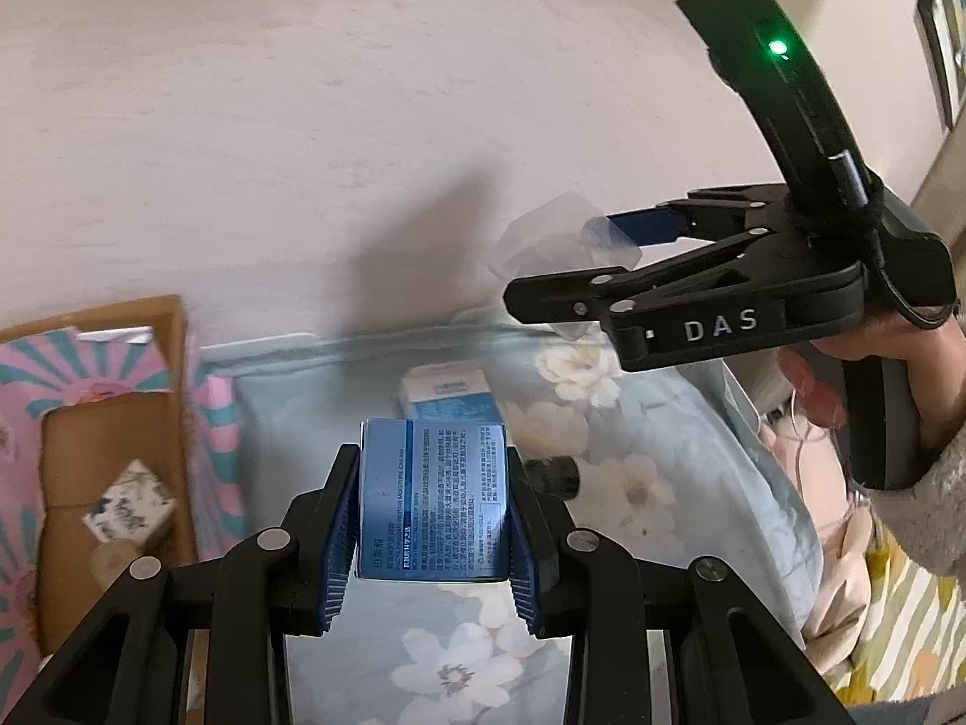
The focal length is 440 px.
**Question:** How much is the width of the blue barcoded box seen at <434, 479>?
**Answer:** 3.4 centimeters

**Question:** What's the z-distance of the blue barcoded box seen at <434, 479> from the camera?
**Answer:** 10.1 centimeters

